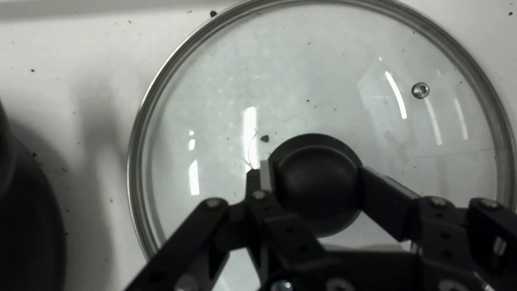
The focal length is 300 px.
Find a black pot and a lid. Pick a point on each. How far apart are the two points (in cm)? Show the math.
Black pot: at (33, 256), depth ≈ 19.3 cm
Lid: at (343, 69), depth ≈ 19.2 cm
Offset across the image ≈ 23.6 cm
Depth offset = 19.3 - 19.2 = 0.1 cm
Total distance = √(offset across the image² + depth offset²) = √(23.6² + 0.1²) = 23.6 cm
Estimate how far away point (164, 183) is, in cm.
21.6
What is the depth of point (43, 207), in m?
0.209
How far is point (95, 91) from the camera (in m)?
0.230
